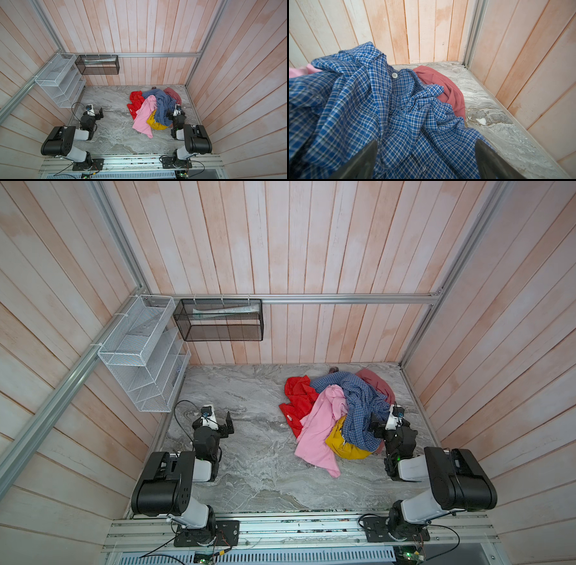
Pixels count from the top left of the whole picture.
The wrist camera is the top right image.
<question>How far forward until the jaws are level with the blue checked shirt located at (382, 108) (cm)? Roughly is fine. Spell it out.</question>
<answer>four centimetres</answer>
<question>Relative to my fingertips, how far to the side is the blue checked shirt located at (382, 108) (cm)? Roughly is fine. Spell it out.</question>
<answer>left by six centimetres</answer>
